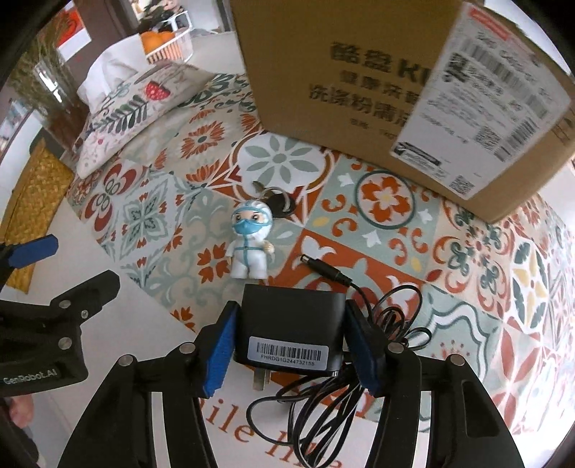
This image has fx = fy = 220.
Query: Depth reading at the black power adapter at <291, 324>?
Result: approximately 9.7 cm
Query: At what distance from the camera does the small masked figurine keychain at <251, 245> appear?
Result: approximately 13.3 cm
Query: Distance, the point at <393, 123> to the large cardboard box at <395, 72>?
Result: approximately 3.8 cm
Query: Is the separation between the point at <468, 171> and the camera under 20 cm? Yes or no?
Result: yes
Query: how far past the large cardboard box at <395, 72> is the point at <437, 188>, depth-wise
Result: approximately 6.2 cm
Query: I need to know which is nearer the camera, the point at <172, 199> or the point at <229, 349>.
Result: the point at <229, 349>
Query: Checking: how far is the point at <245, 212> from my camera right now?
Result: approximately 13.3 cm
